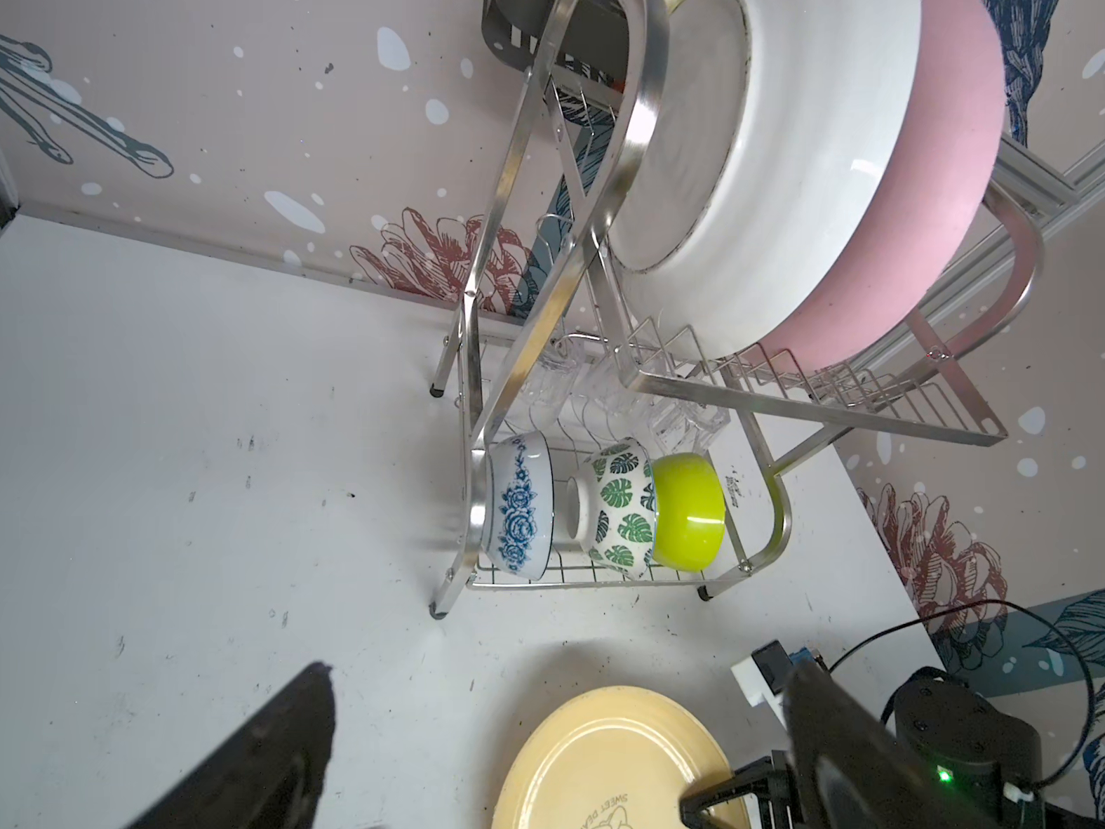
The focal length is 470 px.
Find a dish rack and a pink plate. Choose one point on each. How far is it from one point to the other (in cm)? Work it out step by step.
Dish rack: pixel (842, 408), depth ≈ 23.9 cm
Pink plate: pixel (898, 253), depth ≈ 21.4 cm
Offset across the image ≈ 6.6 cm
Depth offset = 23.9 - 21.4 = 2.5 cm
Distance = sqrt(offset across the image^2 + depth offset^2) = sqrt(6.6^2 + 2.5^2) = 7.1 cm
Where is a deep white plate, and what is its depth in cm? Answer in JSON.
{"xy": [791, 77], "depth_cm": 17.9}
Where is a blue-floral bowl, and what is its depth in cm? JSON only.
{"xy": [519, 531], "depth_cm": 35.2}
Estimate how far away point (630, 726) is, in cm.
41.8
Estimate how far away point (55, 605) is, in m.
0.324
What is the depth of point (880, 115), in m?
0.168
